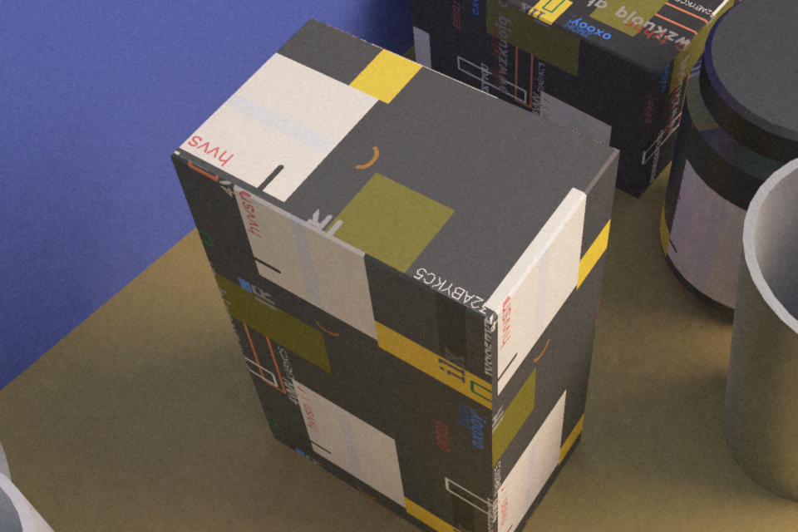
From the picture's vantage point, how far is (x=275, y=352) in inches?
13.06

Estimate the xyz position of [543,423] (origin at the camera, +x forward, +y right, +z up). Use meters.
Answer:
(0.325, 0.043, -0.047)

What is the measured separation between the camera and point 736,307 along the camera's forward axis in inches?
12.88

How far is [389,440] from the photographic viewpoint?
1.077 ft

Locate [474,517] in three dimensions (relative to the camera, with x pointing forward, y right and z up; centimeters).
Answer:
(33.3, 2.3, -7.7)

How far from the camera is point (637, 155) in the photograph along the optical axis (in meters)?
0.432

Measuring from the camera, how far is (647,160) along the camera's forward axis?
0.435 metres

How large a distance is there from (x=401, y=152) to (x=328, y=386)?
90mm

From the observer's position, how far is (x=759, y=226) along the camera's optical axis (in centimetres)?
31.9

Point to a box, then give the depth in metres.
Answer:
[406,274], 0.245 metres

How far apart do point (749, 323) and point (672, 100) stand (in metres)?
0.135

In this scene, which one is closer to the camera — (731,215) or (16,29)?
(16,29)

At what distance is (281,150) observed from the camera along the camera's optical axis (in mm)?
270

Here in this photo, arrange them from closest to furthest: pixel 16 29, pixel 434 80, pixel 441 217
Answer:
pixel 441 217
pixel 434 80
pixel 16 29

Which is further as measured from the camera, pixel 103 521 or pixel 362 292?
pixel 103 521

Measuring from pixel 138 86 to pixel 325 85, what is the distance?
132mm

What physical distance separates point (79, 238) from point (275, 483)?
0.118 meters

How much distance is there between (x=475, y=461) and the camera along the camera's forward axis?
0.982 feet
